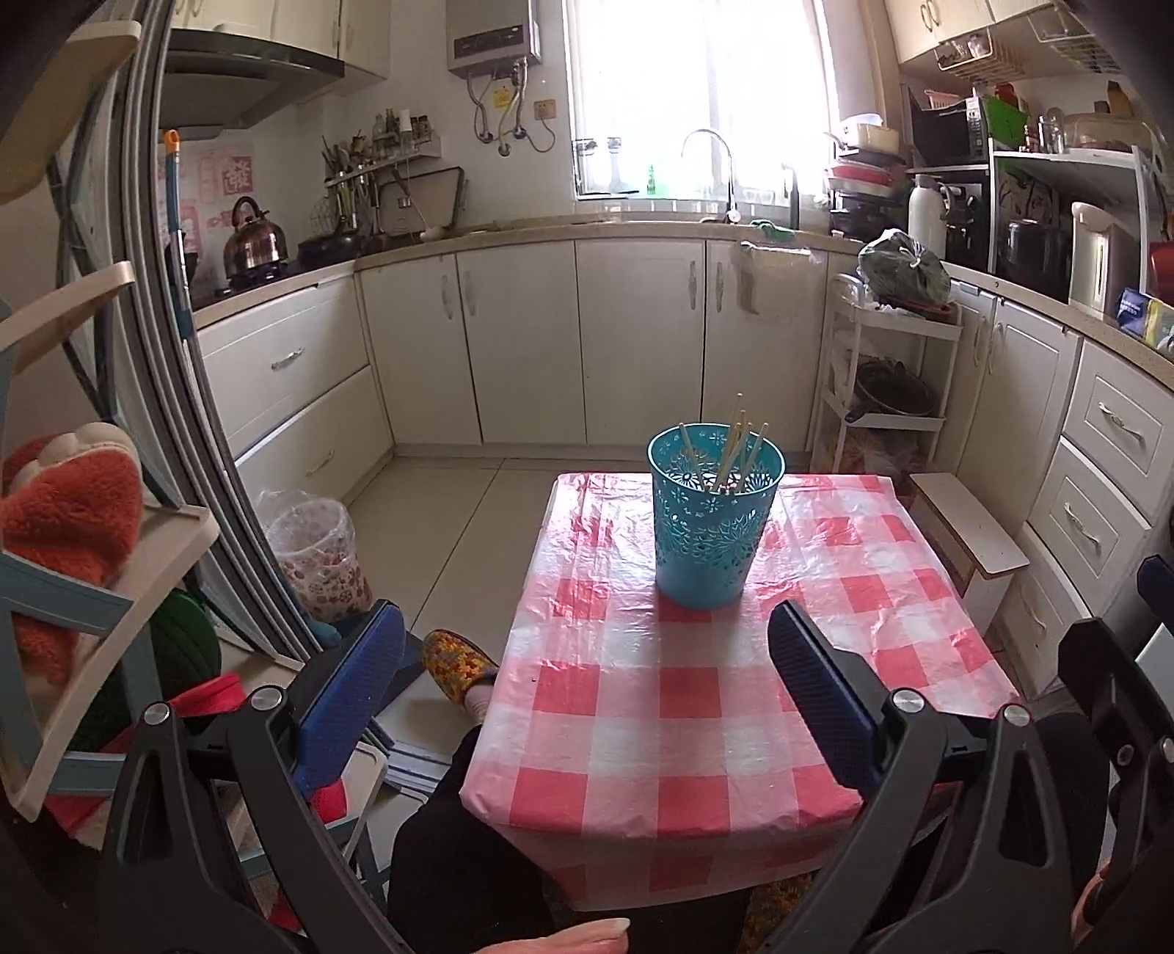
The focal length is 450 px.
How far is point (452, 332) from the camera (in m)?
1.363
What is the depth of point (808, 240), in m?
1.045
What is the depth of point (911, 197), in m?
0.959
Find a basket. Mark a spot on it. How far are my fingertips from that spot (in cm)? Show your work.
Where the fingertips would meet: at (582, 594), depth ~ 13.1 cm
Basket: at (706, 534), depth ~ 38.9 cm
Forward = object depth - fingertip depth = 38.9 - 13.1 = 25.8 cm
Right of the fingertips ~ 11.0 cm
Down from the fingertips ~ 1.7 cm
Straight-line distance = sqrt(forward**2 + right**2 + down**2) = sqrt(25.8**2 + 11.0**2 + 1.7**2) = 28.1 cm
